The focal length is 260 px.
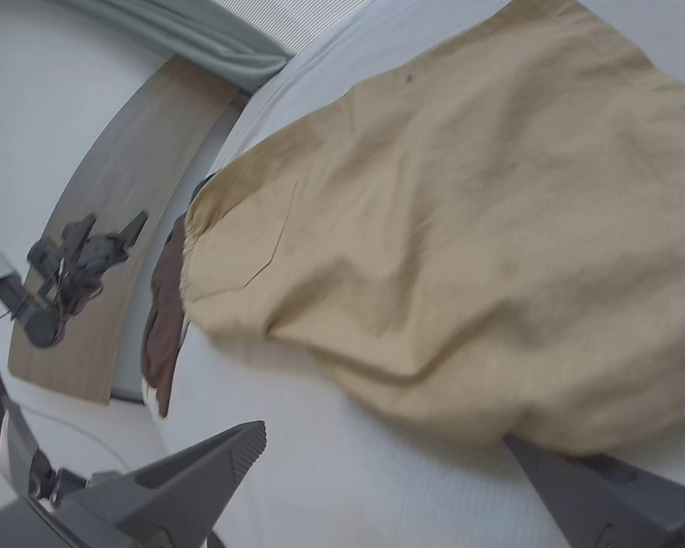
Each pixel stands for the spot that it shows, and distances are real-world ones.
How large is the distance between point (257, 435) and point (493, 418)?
84 mm

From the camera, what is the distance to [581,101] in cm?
8.2

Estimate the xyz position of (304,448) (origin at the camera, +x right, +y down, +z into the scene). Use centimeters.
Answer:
(-2.5, 10.0, 13.2)

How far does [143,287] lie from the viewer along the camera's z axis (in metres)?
0.826

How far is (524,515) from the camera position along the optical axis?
2.01 inches

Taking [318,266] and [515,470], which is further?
[318,266]

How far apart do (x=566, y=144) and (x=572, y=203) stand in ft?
0.109

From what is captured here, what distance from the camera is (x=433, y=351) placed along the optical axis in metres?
0.089

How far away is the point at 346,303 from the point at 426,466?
80 millimetres

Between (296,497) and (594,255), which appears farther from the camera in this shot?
(296,497)

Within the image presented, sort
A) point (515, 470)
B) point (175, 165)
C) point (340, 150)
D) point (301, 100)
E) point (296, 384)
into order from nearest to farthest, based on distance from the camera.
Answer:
point (515, 470) → point (296, 384) → point (340, 150) → point (301, 100) → point (175, 165)

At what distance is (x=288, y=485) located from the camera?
0.131 metres

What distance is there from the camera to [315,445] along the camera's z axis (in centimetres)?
12.7

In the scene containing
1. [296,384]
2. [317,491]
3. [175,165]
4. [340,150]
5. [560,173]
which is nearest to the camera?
[560,173]

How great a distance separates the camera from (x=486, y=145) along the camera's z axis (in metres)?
0.111

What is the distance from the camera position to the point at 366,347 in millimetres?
107

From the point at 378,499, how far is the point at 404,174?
16.7 centimetres

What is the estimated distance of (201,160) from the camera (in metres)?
1.043

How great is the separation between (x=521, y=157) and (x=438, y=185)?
0.043 meters

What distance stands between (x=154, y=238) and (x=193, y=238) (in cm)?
74.3

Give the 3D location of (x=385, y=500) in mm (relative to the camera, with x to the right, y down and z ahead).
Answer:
(16, 98, 88)

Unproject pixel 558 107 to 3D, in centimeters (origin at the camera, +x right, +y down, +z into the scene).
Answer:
(10.4, -8.7, 9.0)

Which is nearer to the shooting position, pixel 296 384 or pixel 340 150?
pixel 296 384
